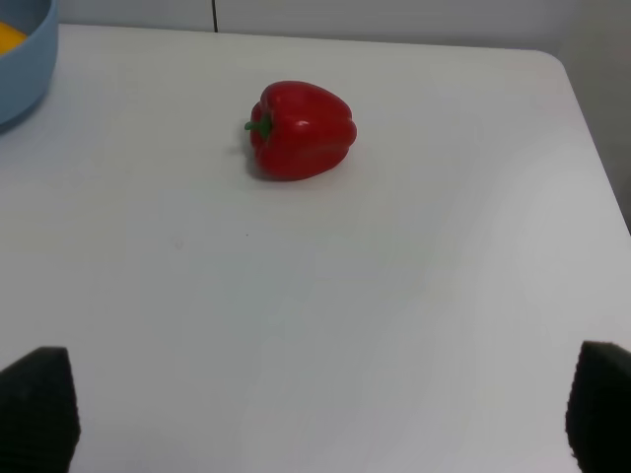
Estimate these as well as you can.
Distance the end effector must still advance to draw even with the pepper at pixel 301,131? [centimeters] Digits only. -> 38.6
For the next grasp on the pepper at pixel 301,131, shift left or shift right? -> left
